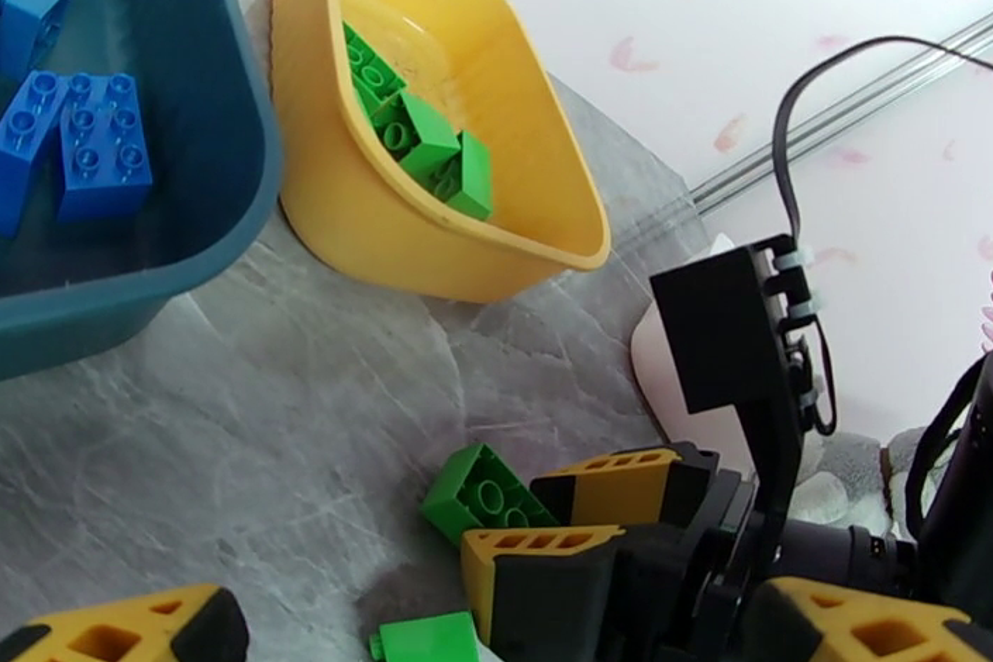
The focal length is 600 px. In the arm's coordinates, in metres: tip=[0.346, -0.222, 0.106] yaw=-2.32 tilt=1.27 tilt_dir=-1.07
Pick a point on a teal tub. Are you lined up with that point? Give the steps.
Teal tub: pixel (55, 296)
Where the gripper would land, going straight down: (261, 640)
Gap right in the picture ~ -0.086 m
Gap up in the picture ~ 0.039 m
Picture right, in the arm's axes = (cos(yaw), sin(yaw)) = (cos(-2.32), sin(-2.32)) = (-0.681, -0.732)
Picture up, in the arm's axes = (-sin(yaw), cos(yaw)) = (0.732, -0.681)
Move = gap right * picture right + gap up * picture up = -0.086 * (-0.681, -0.732) + 0.039 * (0.732, -0.681) = (0.087, 0.036) m
Target = tip + move = (0.346, -0.222) + (0.087, 0.036) = (0.433, -0.186) m
Length of the move = sqrt(0.087**2 + 0.036**2) = 0.094 m
Lined up (within 0.02 m)? 0.094 >= 0.02, so no
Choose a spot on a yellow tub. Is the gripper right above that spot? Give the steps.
Yellow tub: pixel (438, 21)
Where the gripper would land, going straight down: (261, 640)
Gap right in the picture ~ 0.011 m
Gap up in the picture ~ 0.370 m
Picture right, in the arm's axes = (cos(yaw), sin(yaw)) = (cos(-2.32), sin(-2.32)) = (-0.681, -0.732)
Picture up, in the arm's axes = (-sin(yaw), cos(yaw)) = (0.732, -0.681)
Move = gap right * picture right + gap up * picture up = 0.011 * (-0.681, -0.732) + 0.370 * (0.732, -0.681) = (0.263, -0.260) m
Target = tip + move = (0.346, -0.222) + (0.263, -0.260) = (0.609, -0.482) m
Length of the move = sqrt(0.263**2 + (-0.260)**2) = 0.370 m
Lined up (within 0.02 m)? 0.370 >= 0.02, so no
